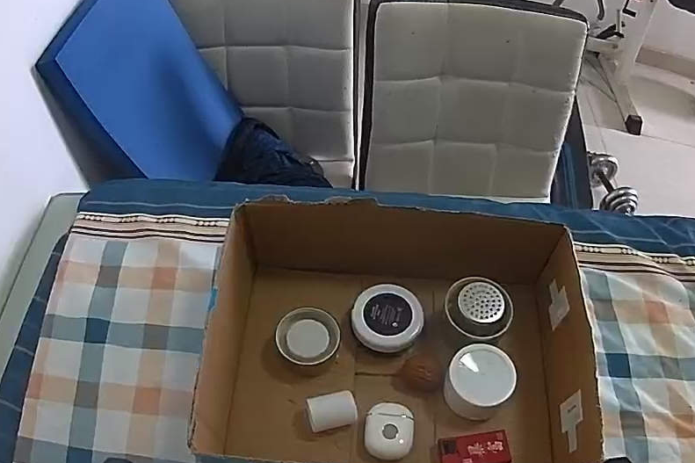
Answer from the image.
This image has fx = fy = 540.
Question: If you removed whichever of the white-lidded jar located at (481,378) or the white cylinder located at (331,413) is further left in the image, which would remain?
A) the white-lidded jar
B) the white cylinder
Answer: A

Question: Between the claim that the white cylinder located at (331,413) is further left than the white-lidded jar located at (481,378) and the claim that the white-lidded jar located at (481,378) is further left than the white cylinder located at (331,413), which is mistaken, the first claim or the second claim?
A) the second claim
B) the first claim
Answer: A

